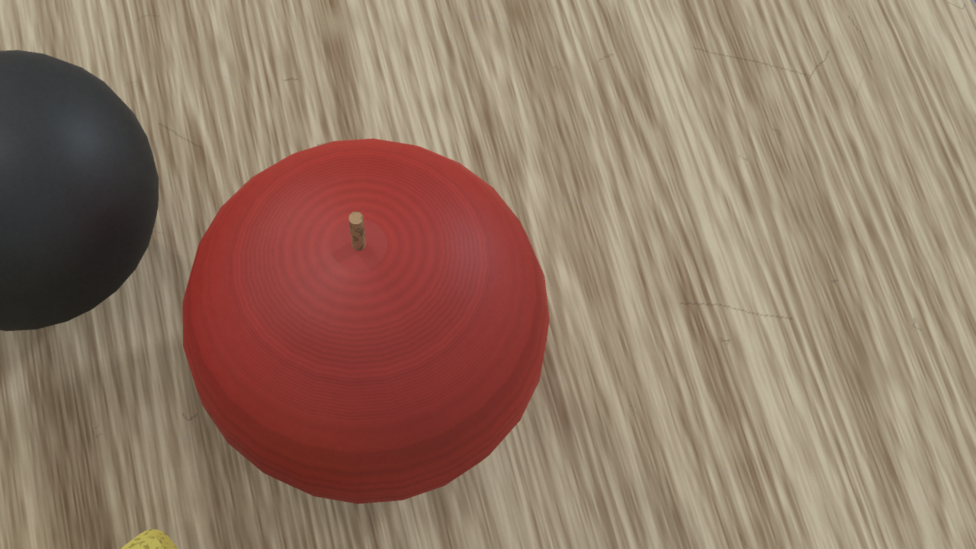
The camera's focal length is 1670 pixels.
The distance from the camera to the surface at [83, 258] is thirty-two centimetres.
From where the picture was taken, the surface at [91, 169] is about thirty-two centimetres away.
The z-distance from the camera to the surface at [203, 413] is thirty-five centimetres.
Of the surface at [379, 441] and the surface at [886, 176], the one in front from the camera's view is the surface at [379, 441].
The estimated depth of the surface at [265, 413] from the camera is thirty centimetres.
From the viewpoint of this photo, the surface at [460, 293] is thirty centimetres away.
The Euclidean distance from the surface at [886, 176] to the surface at [203, 413] measures sixteen centimetres.
